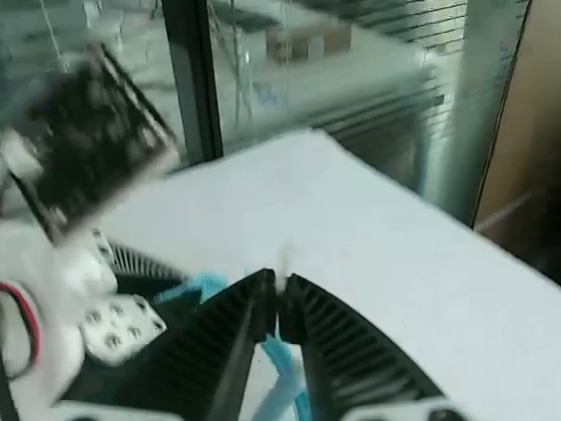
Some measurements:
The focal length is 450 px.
From the camera's point of view, how much farther is the spot at pixel 443,132 than the spot at pixel 468,273? -> 50.8cm.
checking depth order, the spot at pixel 433,309 or the spot at pixel 331,220 nearer the camera? -> The spot at pixel 433,309.
camera to the spot at pixel 554,328 distance pls -> 45.2cm.
